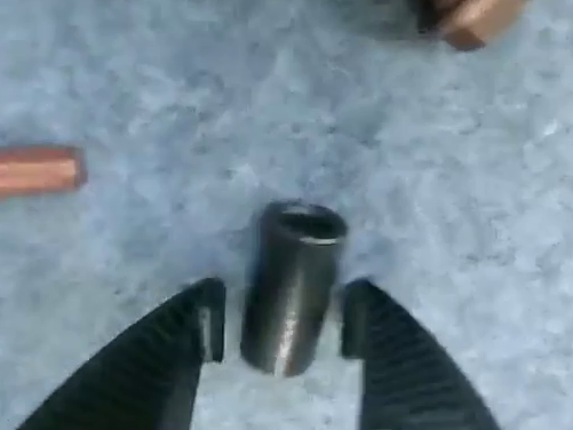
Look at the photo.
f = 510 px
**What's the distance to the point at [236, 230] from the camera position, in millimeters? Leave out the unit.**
123

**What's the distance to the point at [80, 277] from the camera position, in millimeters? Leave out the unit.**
128

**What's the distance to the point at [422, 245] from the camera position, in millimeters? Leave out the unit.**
123

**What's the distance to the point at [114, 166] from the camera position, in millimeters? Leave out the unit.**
116

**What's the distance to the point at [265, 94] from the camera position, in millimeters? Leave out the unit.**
108

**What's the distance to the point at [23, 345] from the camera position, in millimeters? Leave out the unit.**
137

